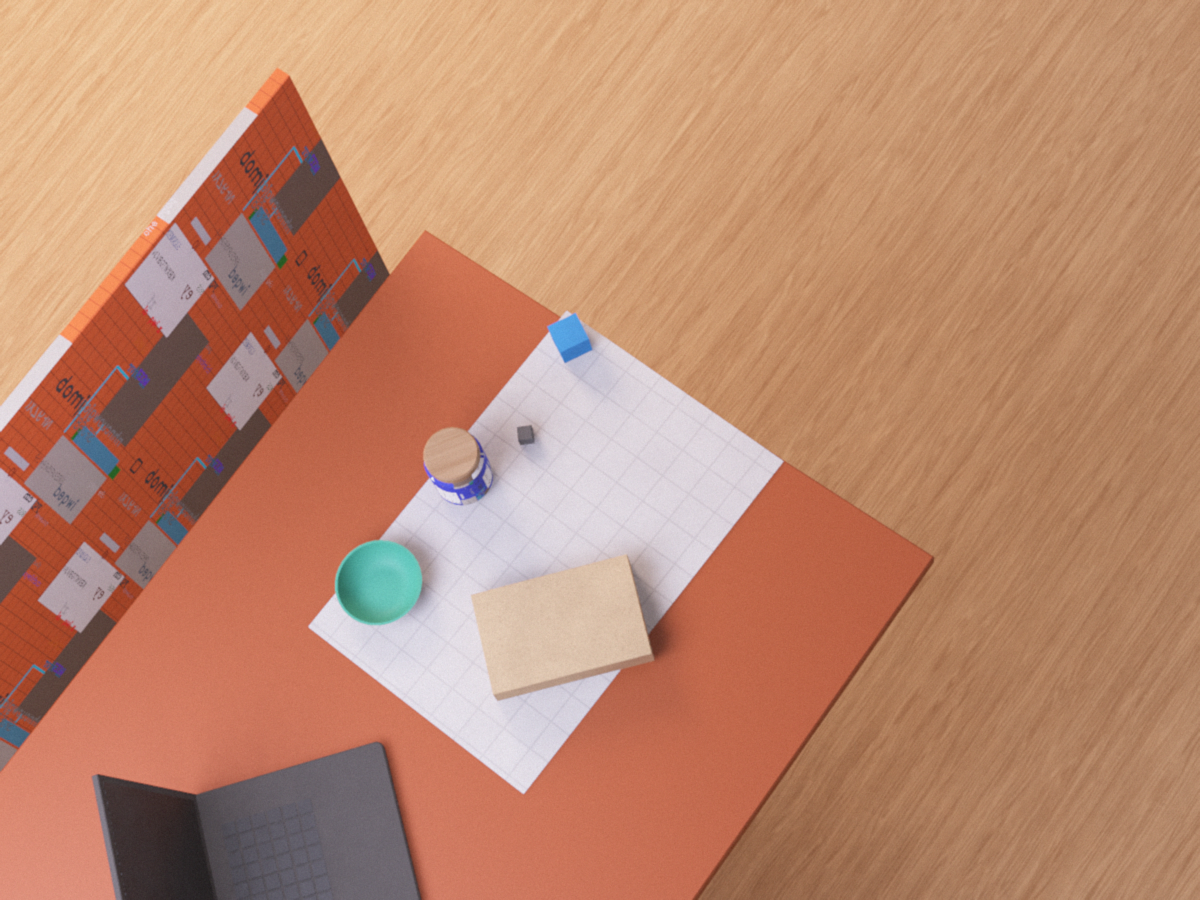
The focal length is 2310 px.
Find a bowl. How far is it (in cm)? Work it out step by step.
Location: (378, 582)
Edge pixels: (335, 583), (421, 583)
Apparent span = 421 - 335 = 86 px
True span ≈ 10.5 cm
Depth = focal length * true span / apparent span = 2310 * 10.5 / 86 = 282.0 cm
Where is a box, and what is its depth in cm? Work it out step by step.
Location: (561, 627)
Edge pixels: (482, 648), (640, 607)
Apparent span = sqrt((640 - 482)^2 + (648 - 607)^2) = 163 px
True span ≈ 19.6 cm
Depth = focal length * true span / apparent span = 2310 * 19.6 / 163 = 277.8 cm
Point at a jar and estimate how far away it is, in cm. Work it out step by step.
Location: (457, 466)
Edge pixels: (431, 479), (484, 452)
Apparent span = sqrt((484 - 431)^2 + (479 - 452)^2) = 59 px
True span ≈ 7.1 cm
Depth = focal length * true span / apparent span = 2310 * 7.1 / 59 = 278.0 cm
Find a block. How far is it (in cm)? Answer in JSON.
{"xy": [570, 338], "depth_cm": 286.2}
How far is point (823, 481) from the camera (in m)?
3.603
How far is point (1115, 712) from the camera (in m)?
3.436
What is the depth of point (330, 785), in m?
2.742
